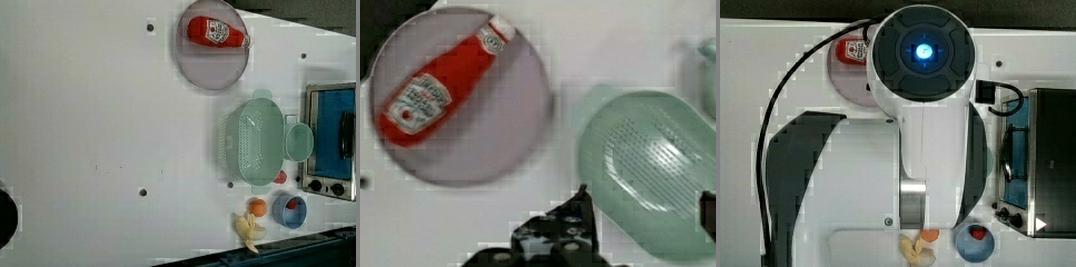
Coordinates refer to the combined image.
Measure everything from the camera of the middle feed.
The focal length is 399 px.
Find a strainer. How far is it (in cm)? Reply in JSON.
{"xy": [663, 172], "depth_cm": 57.0}
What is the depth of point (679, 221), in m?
0.565
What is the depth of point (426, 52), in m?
0.538
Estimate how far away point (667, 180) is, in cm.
57.0
